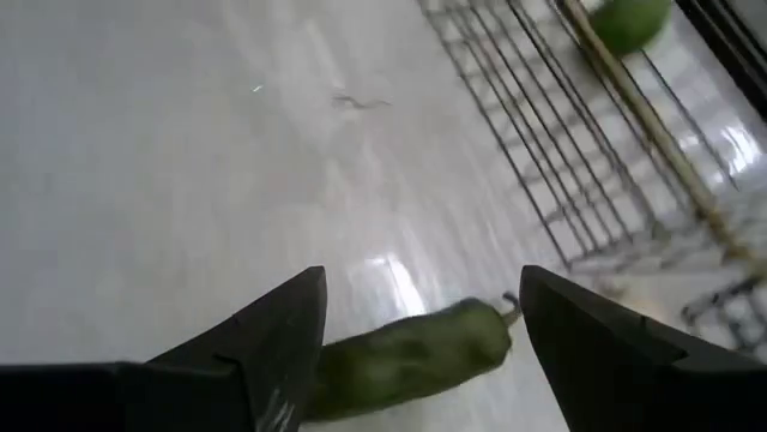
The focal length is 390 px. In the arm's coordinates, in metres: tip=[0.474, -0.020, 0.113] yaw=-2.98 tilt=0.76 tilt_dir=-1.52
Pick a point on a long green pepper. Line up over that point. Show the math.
Long green pepper: pixel (414, 348)
Spot straight below the gripper: (388, 324)
Offset right in the image ~ 0.011 m
Offset up in the image ~ -0.012 m
Image right, in the arm's axes = (cos(yaw), sin(yaw)) = (cos(-2.98), sin(-2.98)) = (-0.987, -0.161)
Image up, in the arm's axes = (-sin(yaw), cos(yaw)) = (0.161, -0.987)
Move = offset right * image right + offset up * image up = 0.011 * (-0.987, -0.161) + (-0.012) * (0.161, -0.987) = (-0.013, 0.010) m
Target = tip + move = (0.474, -0.020) + (-0.013, 0.010) = (0.461, -0.010) m
Distance to move = sqrt((-0.013)**2 + 0.010**2) = 0.016 m
Lined up already (within 0.02 m)? 0.016 < 0.02, so yes
